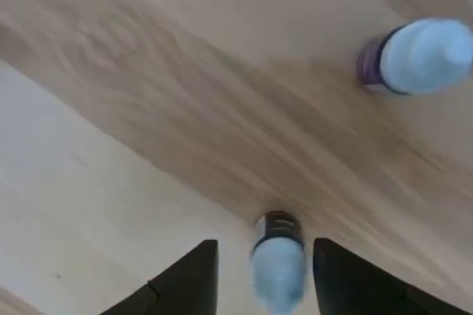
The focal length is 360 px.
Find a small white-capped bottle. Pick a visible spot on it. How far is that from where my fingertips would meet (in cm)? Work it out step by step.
Where the fingertips would meet: pixel (269, 257), depth ≈ 11.0 cm
Small white-capped bottle: pixel (416, 60), depth ≈ 8.0 cm
Forward = object depth - fingertip depth = 8.0 - 11.0 = -3.0 cm
Right of the fingertips ≈ 3.0 cm
Down from the fingertips ≈ -4.9 cm
Total distance = sqrt(forward^2 + right^2 + down^2) = sqrt((-3.0)^2 + 3.0^2 + (-4.9)^2) = 6.5 cm
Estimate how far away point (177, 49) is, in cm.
12.2
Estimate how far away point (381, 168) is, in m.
0.128
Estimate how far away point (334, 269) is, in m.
0.087
